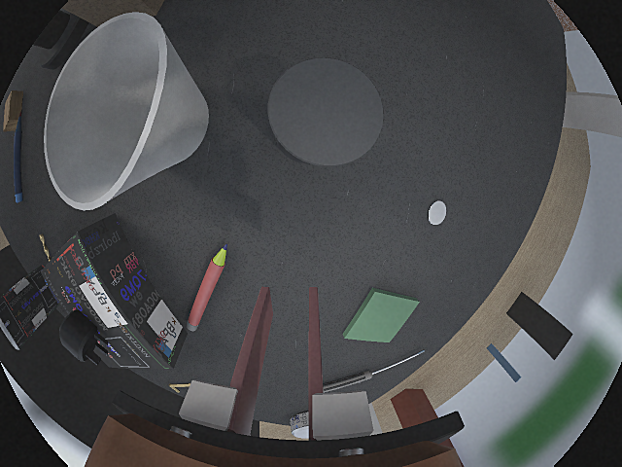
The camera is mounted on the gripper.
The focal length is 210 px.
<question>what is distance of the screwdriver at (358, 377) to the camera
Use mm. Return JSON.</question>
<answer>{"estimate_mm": 218}</answer>
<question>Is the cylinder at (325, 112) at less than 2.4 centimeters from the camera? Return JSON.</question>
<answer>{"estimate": false}</answer>
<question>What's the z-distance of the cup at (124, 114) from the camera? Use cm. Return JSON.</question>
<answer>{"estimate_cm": 8.2}</answer>
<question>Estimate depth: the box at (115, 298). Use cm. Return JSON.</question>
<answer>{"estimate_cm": 10.0}</answer>
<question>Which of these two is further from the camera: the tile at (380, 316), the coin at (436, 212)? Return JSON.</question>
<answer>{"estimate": "tile"}</answer>
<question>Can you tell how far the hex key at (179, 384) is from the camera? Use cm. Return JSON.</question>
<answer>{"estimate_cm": 20.2}</answer>
